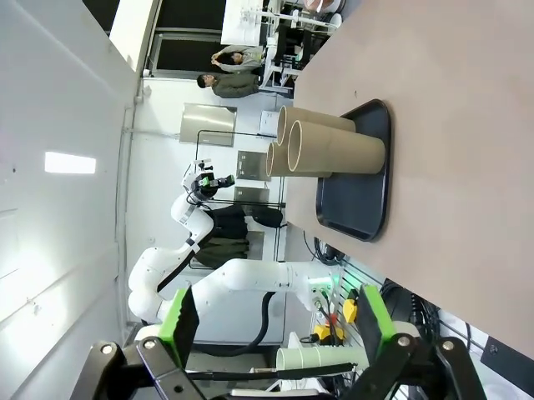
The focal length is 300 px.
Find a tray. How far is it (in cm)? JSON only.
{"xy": [351, 200], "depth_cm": 62.8}
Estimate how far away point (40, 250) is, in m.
1.91
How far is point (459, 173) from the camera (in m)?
0.32
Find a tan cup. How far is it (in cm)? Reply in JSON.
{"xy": [318, 147], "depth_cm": 46.1}
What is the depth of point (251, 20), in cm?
281.1
